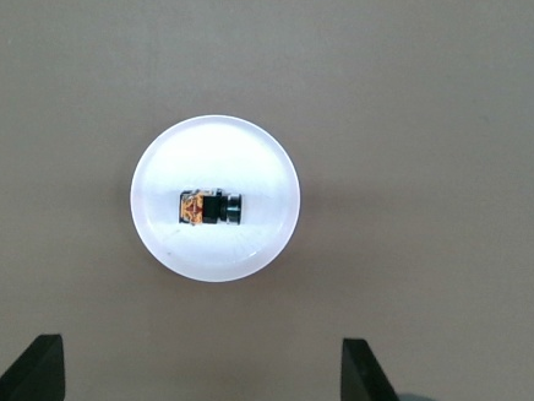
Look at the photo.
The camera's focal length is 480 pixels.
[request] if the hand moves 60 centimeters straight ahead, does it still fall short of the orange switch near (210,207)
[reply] nope
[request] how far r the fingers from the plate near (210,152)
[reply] 37.2 centimeters
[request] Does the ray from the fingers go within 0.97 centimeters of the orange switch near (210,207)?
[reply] nope
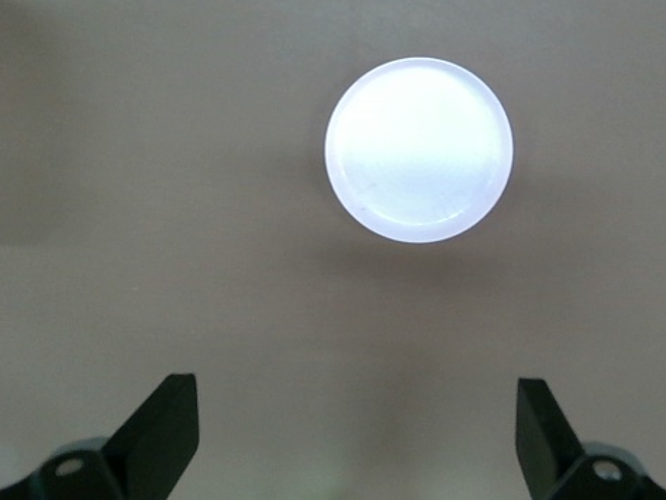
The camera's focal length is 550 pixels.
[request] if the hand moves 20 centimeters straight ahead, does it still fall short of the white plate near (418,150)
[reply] yep
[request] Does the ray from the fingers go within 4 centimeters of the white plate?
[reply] nope
